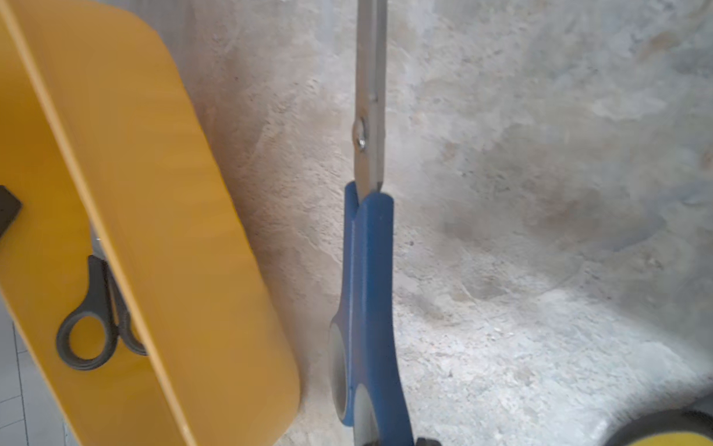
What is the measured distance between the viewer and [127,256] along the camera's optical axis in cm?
15.4

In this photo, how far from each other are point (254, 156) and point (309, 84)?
5.5 cm

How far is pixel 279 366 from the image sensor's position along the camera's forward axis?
0.196m

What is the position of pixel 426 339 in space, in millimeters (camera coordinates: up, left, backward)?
(-45, -29, -158)

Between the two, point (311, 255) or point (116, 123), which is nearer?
point (116, 123)

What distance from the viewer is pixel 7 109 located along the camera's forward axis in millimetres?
254

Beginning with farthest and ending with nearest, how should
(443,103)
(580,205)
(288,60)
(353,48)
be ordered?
(288,60) > (353,48) > (443,103) > (580,205)

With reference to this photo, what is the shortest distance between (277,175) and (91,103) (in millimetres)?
78

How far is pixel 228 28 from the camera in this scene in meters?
0.224

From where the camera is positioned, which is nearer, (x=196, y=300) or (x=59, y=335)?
(x=196, y=300)

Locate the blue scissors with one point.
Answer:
(368, 287)

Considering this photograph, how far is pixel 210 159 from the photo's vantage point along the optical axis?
0.200 m

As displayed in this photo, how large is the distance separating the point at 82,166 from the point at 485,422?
0.170m

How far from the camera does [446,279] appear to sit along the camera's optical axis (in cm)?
14.8

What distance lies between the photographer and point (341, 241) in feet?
0.602

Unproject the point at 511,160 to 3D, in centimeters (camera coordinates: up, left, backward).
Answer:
(1.9, -5.2, -12.4)

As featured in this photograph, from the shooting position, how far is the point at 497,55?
12.3 cm

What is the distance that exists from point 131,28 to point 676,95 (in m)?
0.210
